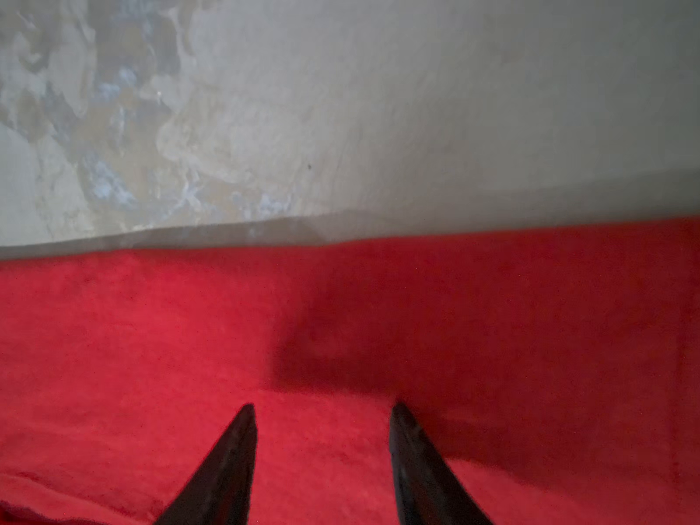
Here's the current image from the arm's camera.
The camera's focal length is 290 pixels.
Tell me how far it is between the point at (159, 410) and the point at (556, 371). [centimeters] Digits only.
14.9

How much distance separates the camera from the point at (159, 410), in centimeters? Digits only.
12.3

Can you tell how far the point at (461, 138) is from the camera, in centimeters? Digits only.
7.9

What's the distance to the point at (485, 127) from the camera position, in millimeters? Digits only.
78

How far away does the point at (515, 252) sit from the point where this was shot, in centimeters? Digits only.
8.2

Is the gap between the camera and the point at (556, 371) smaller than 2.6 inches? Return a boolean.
False

